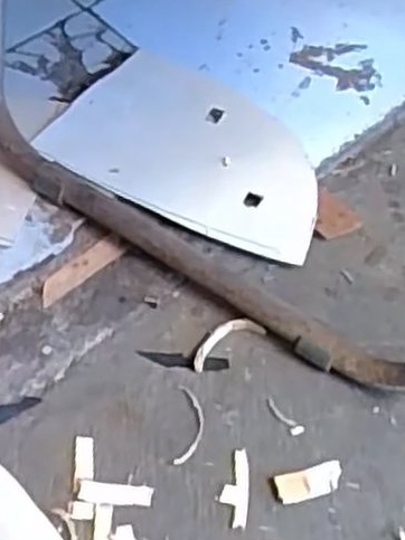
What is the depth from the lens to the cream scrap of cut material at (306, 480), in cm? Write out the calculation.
Edge pixels: (275, 493), (341, 475)
Physical span across the line of sight ~ 4.5 cm
Span in the image = sqrt((341 - 275)**2 + (493 - 475)**2) = 68 px
Focal length ~ 810 px
Distance = focal length * physical span / span in the image = 810 * 4.5 / 68 = 53.6 cm
